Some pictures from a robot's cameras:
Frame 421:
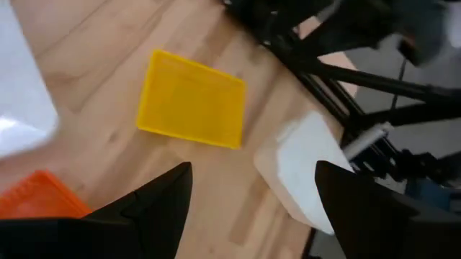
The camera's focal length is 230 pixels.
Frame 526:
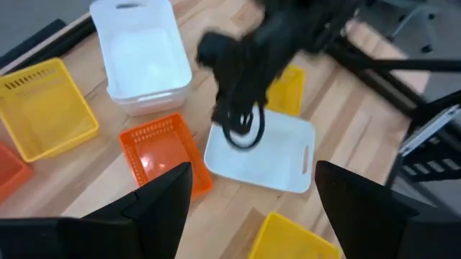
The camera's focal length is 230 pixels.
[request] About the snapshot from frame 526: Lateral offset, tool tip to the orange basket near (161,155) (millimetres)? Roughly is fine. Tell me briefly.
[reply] Probably 149 mm to the left.
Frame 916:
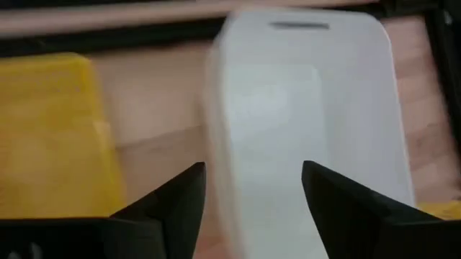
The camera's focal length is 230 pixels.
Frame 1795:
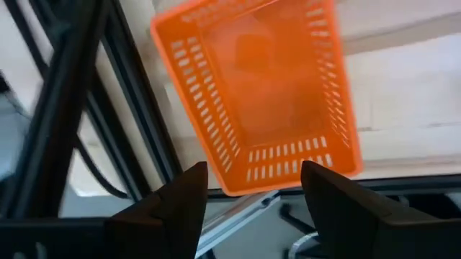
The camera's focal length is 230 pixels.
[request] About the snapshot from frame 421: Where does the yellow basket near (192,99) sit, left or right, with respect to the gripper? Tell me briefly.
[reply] My answer: left.
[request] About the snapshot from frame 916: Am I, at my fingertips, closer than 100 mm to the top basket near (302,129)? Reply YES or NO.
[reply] NO
